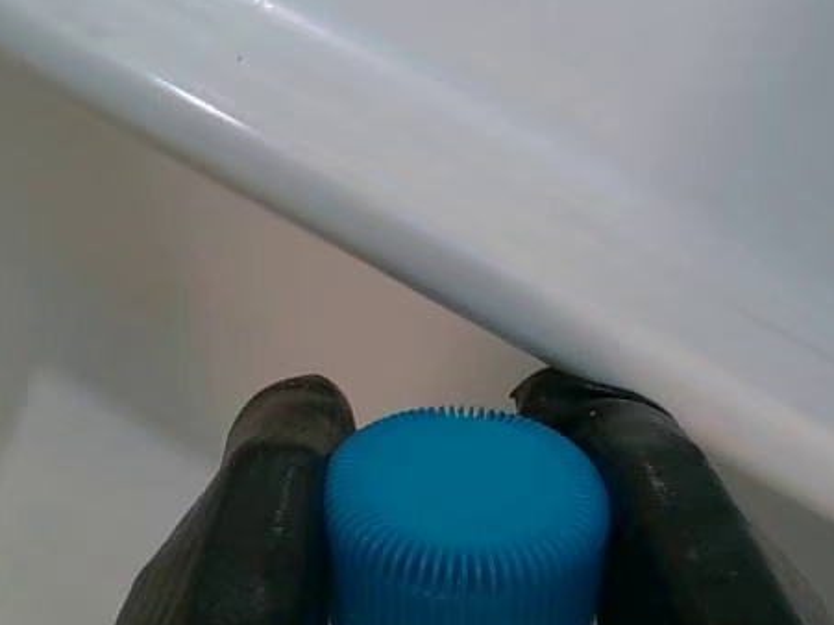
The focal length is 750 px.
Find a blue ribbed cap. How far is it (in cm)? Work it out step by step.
Pixel: (466, 516)
Edge pixels: (331, 553), (601, 553)
Span in the image = 601 - 331 = 270 px
Physical span ~ 2.5 cm
Depth = focal length * physical span / span in the image = 750 * 2.5 / 270 = 6.9 cm
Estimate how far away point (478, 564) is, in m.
0.066
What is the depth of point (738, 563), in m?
0.062
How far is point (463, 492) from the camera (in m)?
0.073
